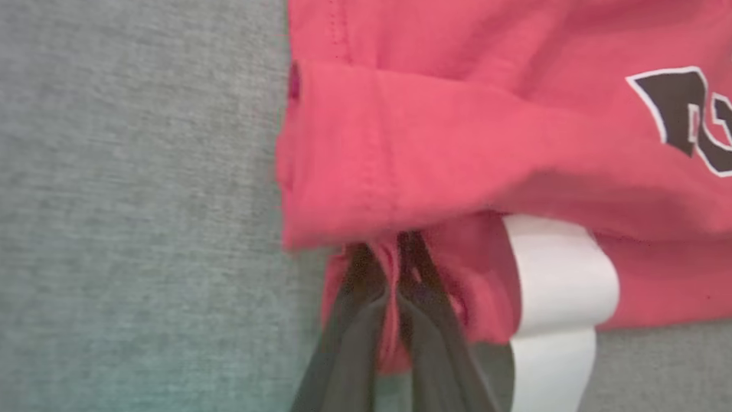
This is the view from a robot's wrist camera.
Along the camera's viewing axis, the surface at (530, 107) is 0.09 m out.
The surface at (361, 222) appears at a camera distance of 0.07 m.
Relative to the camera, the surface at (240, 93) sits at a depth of 0.10 m.
